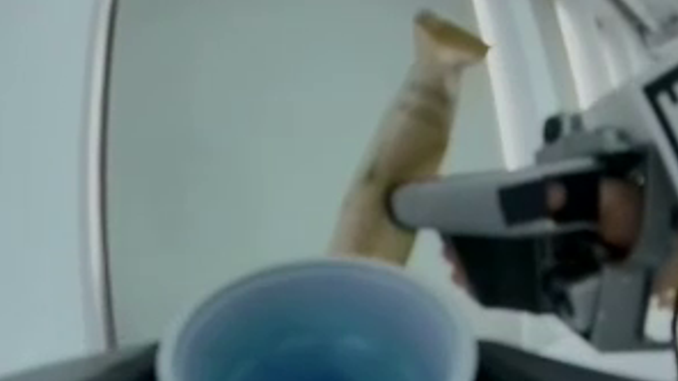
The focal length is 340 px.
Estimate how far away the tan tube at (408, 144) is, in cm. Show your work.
Real span: about 3.8 cm
Endpoints: (377, 132), (444, 158)
Span in pixels = sqrt((444 - 377)^2 + (158 - 132)^2) = 72 px
Distance from the camera = focal length * real span / span in pixels = 340 * 3.8 / 72 = 17.9 cm
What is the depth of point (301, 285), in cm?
9.7
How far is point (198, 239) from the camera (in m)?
0.80
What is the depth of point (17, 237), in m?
0.51
